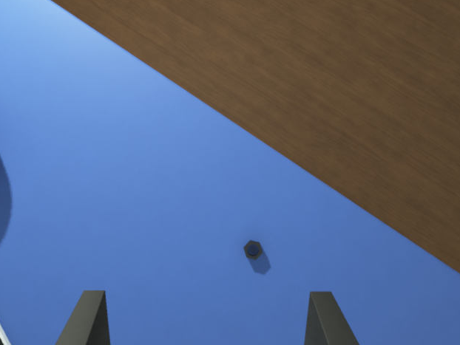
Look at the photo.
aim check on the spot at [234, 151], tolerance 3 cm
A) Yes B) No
B
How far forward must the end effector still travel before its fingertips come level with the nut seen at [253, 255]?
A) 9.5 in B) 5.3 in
A
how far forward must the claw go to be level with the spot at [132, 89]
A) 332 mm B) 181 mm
A
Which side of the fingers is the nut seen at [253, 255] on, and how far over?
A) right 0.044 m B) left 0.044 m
A
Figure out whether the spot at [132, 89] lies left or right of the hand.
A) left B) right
A
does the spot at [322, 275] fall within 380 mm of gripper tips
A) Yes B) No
A
